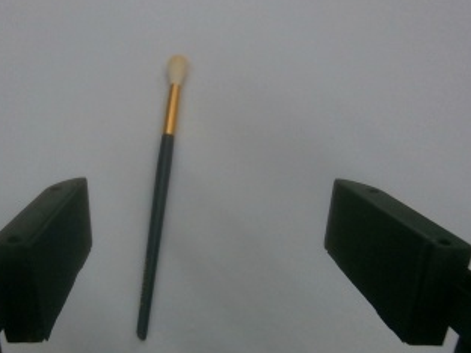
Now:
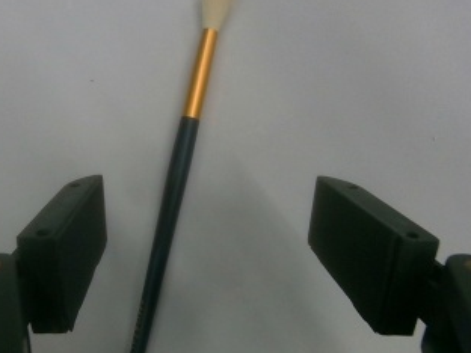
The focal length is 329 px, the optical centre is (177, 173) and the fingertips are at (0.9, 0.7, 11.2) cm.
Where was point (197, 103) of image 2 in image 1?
[171, 126]
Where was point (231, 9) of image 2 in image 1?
[187, 73]
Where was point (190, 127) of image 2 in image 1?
[168, 141]
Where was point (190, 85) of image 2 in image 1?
[166, 115]
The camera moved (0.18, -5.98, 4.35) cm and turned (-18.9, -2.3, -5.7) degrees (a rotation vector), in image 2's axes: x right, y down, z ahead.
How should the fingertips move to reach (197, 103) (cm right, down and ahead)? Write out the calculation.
In image 1: (171, 126)
Lens distortion: small
Corrected for the turn = (171, 126) rotated by (18.9, 2.3, 5.7) degrees = (195, 6)
Parallax in y = 6 − 103 = -97 px
Pixels from centre = 6 − 173 = -167 px
Depth = (focal length × move down − pixels from centre × move ahead) ÷ parallax = (329 × (-5.98) − (-167) × 4.35) ÷ (-97) = (-1967.42 − (-726.45)) ÷ (-97) = -1240.97 ÷ (-97) = 12.8 cm
Right of the camera = (x − centre x) × depth ÷ focal length = (197 − 177) × 12.8 ÷ 329 = 0.8 cm
Down from the camera = (y − centre y) × depth ÷ focal length = (103 − 173) × 12.8 ÷ 329 = -2.7 cm
From the fingertips = (right, down, depth) − fingertips = (0.8, -2.7, 12.8) − (0.9, 0.7, 11.2) = (-0.1, -3.4, 1.6) cm
Between the fingers? no
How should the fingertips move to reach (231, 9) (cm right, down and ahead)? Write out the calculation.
In image 1: (187, 73)
Lens distortion: small
Corrected for the turn = (187, 73) rotated by (18.9, 2.3, 5.7) degrees = (221, -62)
Parallax in y = -62 − 9 = -71 px
Pixels from centre = -62 − 173 = -235 px
Depth = (focal length × move down − pixels from centre × move ahead) ÷ parallax = (329 × (-5.98) − (-235) × 4.35) ÷ (-71) = (-1967.42 − (-1022.25)) ÷ (-71) = -945.17 ÷ (-71) = 13.3 cm
Right of the camera = (x − centre x) × depth ÷ focal length = (231 − 177) × 13.3 ÷ 329 = 2.2 cm
Down from the camera = (y − centre y) × depth ÷ focal length = (9 − 173) × 13.3 ÷ 329 = -6.6 cm
From the fingertips = (right, down, depth) − fingertips = (2.2, -6.6, 13.3) − (0.9, 0.7, 11.2) = (1.3, -7.3, 2.1) cm
Between the fingers? no
